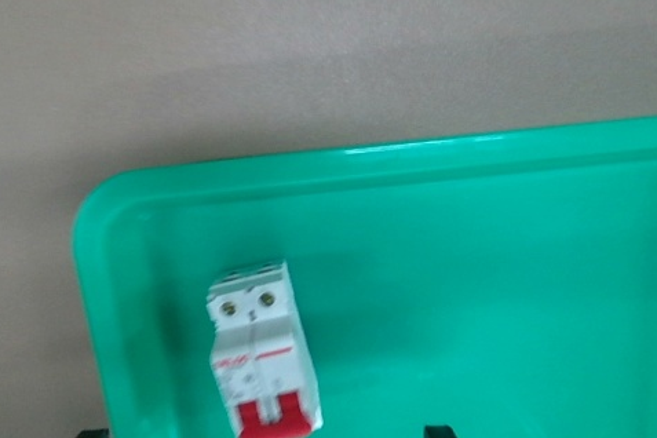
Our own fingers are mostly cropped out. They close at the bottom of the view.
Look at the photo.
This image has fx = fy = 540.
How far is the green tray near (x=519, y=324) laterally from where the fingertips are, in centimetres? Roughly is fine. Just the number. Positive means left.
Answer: -13
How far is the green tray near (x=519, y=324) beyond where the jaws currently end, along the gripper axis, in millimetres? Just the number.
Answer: 128
